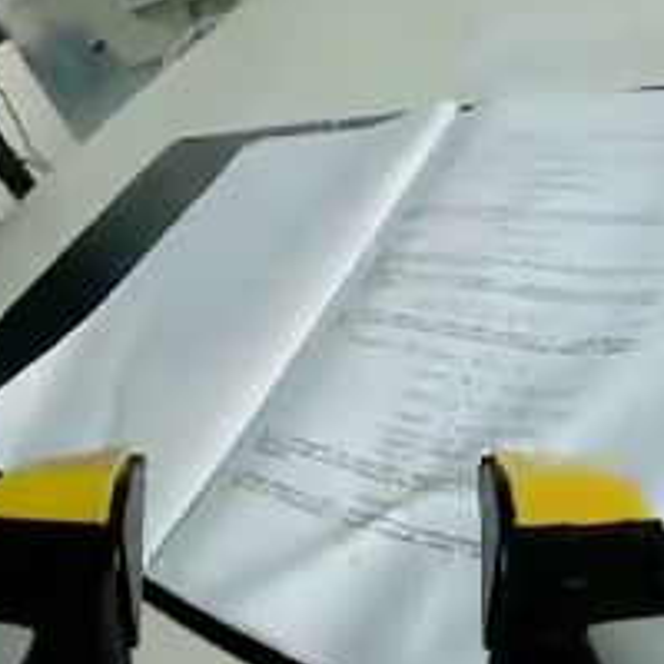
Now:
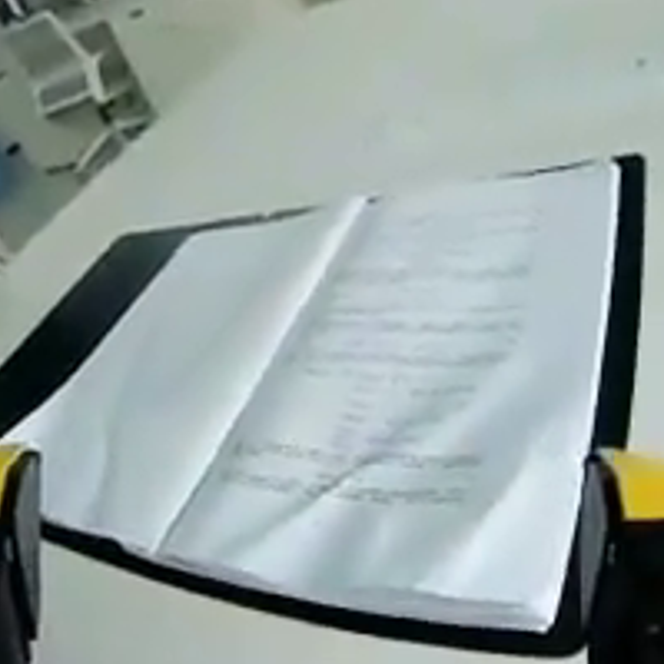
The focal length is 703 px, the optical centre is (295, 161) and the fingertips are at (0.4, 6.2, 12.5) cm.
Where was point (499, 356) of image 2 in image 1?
[623, 338]
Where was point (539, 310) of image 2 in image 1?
out of view
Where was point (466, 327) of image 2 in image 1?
[579, 294]
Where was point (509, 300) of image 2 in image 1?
[639, 257]
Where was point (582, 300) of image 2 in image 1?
out of view
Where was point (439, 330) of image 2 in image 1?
[543, 296]
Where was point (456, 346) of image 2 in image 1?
[564, 321]
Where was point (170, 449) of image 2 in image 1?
[182, 428]
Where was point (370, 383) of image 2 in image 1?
[442, 366]
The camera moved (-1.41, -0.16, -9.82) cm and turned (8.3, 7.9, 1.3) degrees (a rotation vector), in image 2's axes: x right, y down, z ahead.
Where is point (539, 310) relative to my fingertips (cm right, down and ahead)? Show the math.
Same point in image 1: out of view, so can't triangulate
Depth ~ 33.6 cm
Right of the camera ~ 12.4 cm
Down from the camera ~ 7.6 cm
Offset = (right, down, depth) - fingertips = (12.4, 7.6, 33.6) - (0.4, 6.2, 12.5) = (12.0, 1.4, 21.1) cm
Between the fingers? no
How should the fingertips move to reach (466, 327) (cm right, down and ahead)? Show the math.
Same point in image 1: (579, 294)
Lens distortion: significant, but it mostly cancels in the depth
Without the rotation = (579, 294) rotated by (-8.3, -7.9, -1.3) degrees = (484, 389)
Disparity in y = 389 - 327 = 62 px
Pixels from centre = 389 - 161 = 228 px
Depth = (focal length * move down - pixels from centre * move ahead) / disparity = (703 * (-0.16) - 228 * (-9.82)) / 62 = (-112.48 - (-2238.96)) / 62 = 2126.48 / 62 = 34.3 cm
Right of the camera ~ 8.7 cm
Down from the camera ~ 8.5 cm
Offset = (right, down, depth) - fingertips = (8.7, 8.5, 34.3) - (0.4, 6.2, 12.5) = (8.3, 2.3, 21.8) cm
Between the fingers? no
